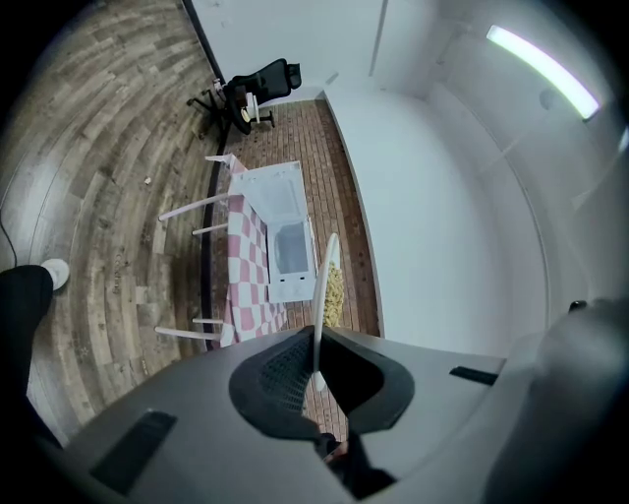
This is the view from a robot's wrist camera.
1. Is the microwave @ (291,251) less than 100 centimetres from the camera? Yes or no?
yes
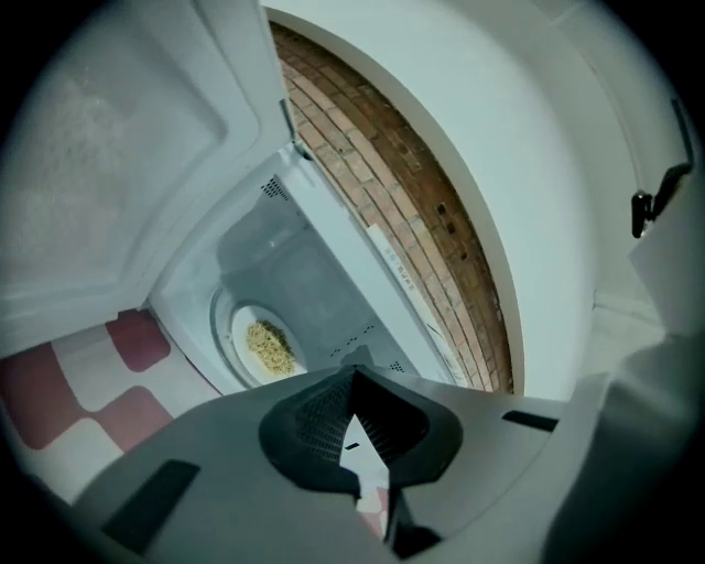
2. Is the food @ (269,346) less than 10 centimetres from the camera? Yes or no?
no
